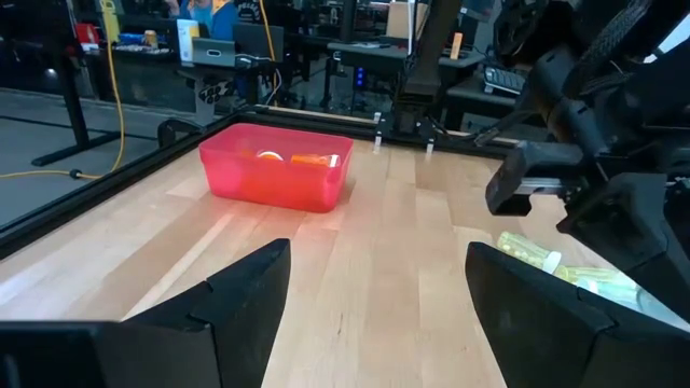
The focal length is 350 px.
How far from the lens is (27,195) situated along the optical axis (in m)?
1.891

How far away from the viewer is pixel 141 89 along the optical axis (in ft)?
10.387

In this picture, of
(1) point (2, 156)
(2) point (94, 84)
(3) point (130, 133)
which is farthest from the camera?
(2) point (94, 84)

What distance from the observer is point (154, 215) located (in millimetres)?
404

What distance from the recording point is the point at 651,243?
17.8cm

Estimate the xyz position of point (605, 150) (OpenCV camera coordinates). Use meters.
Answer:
(0.143, -0.026, 0.192)

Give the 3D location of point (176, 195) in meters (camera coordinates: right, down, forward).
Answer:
(-0.223, -0.002, 0.450)

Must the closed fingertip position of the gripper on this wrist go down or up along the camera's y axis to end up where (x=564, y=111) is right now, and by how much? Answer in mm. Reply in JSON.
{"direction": "up", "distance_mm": 75}

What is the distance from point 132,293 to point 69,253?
0.095 meters

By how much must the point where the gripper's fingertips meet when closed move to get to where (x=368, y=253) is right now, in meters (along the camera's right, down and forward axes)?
(0.012, 0.042, 0.270)

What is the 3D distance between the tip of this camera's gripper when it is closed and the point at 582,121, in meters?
0.179

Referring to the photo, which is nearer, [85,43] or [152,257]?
[152,257]

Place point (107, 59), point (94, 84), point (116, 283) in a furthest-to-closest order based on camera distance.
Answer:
point (94, 84)
point (107, 59)
point (116, 283)

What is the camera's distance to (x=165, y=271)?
0.322 m

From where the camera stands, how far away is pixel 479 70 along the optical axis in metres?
1.216

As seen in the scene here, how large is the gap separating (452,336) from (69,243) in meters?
0.376

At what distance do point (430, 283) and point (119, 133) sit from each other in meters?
3.131

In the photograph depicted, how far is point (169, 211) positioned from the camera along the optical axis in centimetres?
41.4

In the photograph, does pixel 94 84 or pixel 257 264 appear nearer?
pixel 257 264

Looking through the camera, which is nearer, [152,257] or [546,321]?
[546,321]

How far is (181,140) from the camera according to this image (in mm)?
588

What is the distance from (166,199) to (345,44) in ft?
3.220

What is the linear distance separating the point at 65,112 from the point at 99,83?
0.398m

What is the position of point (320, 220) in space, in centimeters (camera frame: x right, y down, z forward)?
(-3.4, 2.8, 42.9)

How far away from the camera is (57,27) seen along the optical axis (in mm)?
1924

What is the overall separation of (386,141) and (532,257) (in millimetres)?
407

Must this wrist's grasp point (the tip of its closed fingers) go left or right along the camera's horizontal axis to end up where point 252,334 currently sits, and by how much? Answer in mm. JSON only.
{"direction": "left", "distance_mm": 31}
